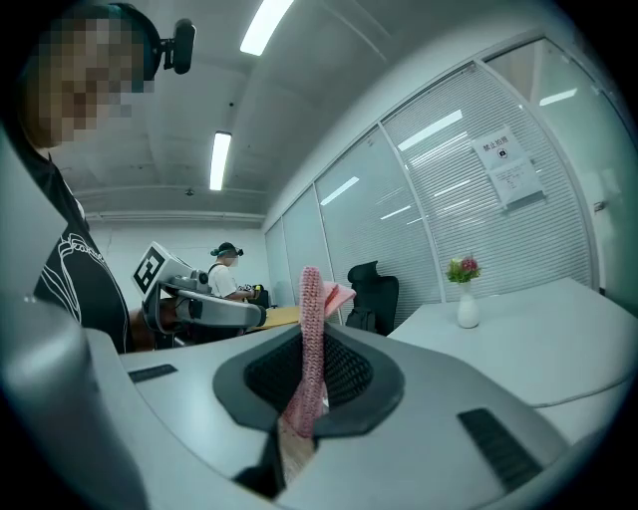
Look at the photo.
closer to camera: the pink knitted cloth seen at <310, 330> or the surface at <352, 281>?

The pink knitted cloth seen at <310, 330>

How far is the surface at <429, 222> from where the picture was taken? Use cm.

About 95.2 centimeters

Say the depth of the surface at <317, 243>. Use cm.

About 205.6 centimeters

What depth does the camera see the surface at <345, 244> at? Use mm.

About 1653 millimeters

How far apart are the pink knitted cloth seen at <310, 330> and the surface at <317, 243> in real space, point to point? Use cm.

About 197.7 centimeters

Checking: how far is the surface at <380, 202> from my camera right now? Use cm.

About 127.6 centimeters

